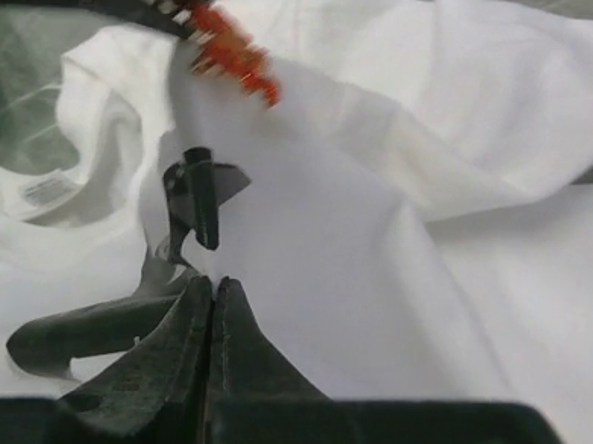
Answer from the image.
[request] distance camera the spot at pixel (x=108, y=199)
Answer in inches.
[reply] 12.5
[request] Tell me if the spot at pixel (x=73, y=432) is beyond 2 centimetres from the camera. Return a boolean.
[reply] True
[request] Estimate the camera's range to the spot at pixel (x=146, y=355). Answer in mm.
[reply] 93
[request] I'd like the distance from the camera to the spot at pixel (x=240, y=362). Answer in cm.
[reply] 9.0
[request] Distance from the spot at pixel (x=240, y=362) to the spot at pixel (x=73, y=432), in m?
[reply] 0.054
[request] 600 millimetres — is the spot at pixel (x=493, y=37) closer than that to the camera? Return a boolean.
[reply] True
